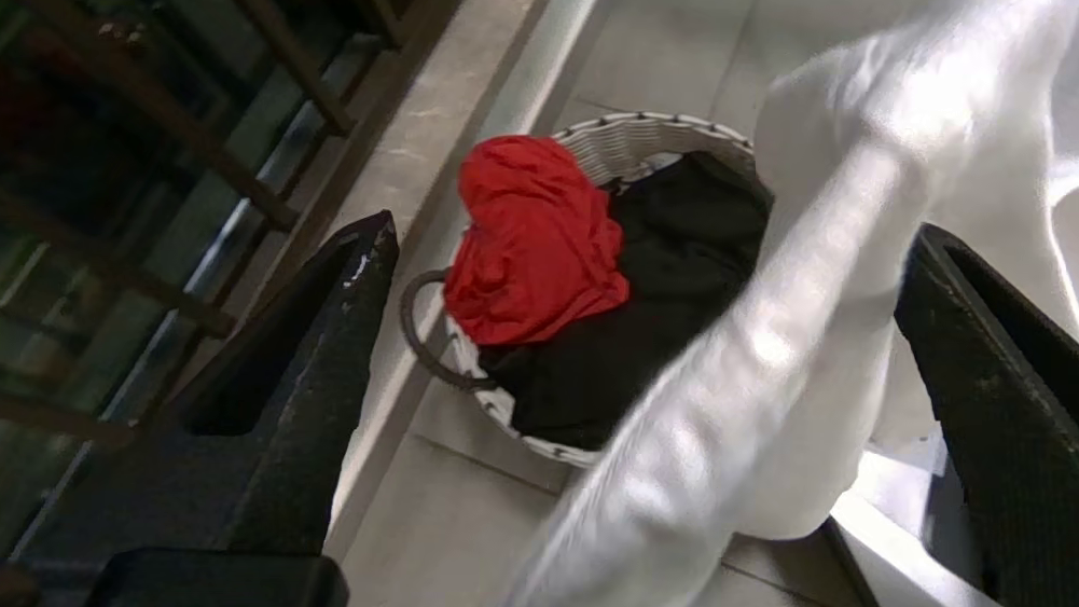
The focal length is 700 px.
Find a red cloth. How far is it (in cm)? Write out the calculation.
Pixel: (537, 278)
Edges: (519, 136), (541, 340)
Span in the image = sqrt((541 - 519)^2 + (340 - 136)^2) = 205 px
Actual span ≈ 20.0 cm
Depth = focal length * actual span / span in the image = 700 * 20.0 / 205 = 68.3 cm
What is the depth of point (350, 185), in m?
0.805
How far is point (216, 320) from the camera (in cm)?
69.5
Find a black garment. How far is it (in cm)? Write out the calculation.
Pixel: (691, 214)
Edges: (517, 429), (736, 174)
Span in the image = sqrt((736 - 517)^2 + (429 - 174)^2) = 336 px
Actual span ≈ 32.4 cm
Depth = focal length * actual span / span in the image = 700 * 32.4 / 336 = 67.5 cm
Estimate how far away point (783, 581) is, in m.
0.763
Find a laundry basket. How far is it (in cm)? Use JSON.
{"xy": [623, 143], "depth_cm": 75.2}
